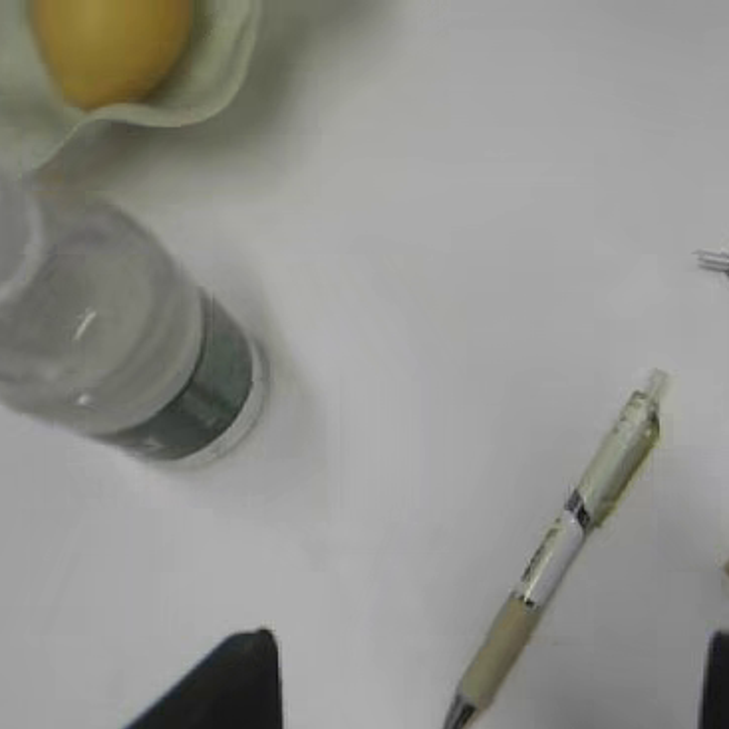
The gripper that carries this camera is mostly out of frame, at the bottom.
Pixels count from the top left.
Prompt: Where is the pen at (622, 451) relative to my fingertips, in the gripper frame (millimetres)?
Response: right: 51 mm; down: 52 mm; forward: 220 mm

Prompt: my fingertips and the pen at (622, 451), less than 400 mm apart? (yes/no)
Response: yes

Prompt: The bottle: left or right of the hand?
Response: left

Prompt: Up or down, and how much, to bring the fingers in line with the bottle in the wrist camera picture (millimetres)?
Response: up: 20 mm

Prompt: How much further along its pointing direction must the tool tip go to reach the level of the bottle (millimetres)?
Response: 137 mm

